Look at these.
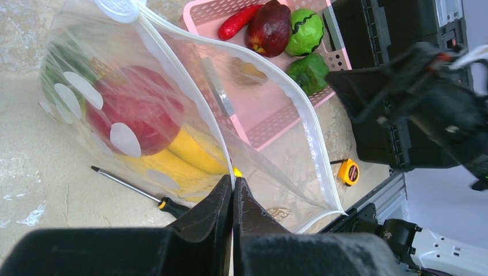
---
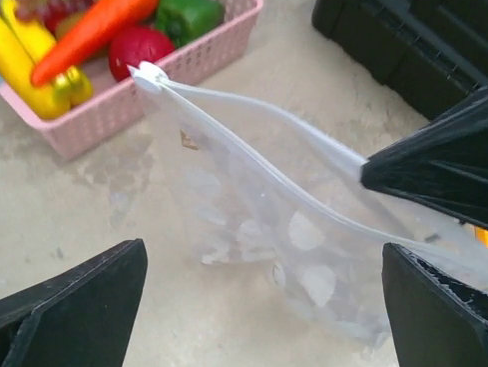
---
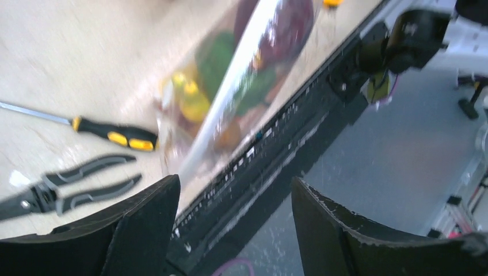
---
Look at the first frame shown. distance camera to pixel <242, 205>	96 mm
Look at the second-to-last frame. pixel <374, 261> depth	267 mm
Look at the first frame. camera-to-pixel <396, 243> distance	498 mm
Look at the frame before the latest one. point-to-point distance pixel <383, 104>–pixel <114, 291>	533 mm
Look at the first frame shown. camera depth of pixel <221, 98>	320 mm
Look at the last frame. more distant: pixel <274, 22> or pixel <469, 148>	pixel <469, 148>
